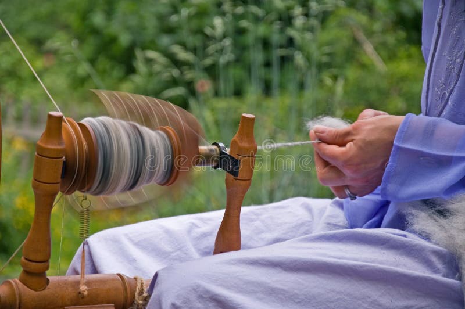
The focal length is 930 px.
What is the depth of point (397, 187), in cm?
132.3
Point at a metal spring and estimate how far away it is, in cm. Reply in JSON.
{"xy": [84, 219], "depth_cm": 127.4}
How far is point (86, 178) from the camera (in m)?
1.229
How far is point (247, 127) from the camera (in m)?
1.333
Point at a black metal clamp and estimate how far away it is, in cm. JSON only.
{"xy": [226, 161], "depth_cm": 133.6}
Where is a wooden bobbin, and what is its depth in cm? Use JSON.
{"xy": [73, 157], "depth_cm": 119.8}
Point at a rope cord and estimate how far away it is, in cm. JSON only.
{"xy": [83, 274], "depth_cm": 124.1}
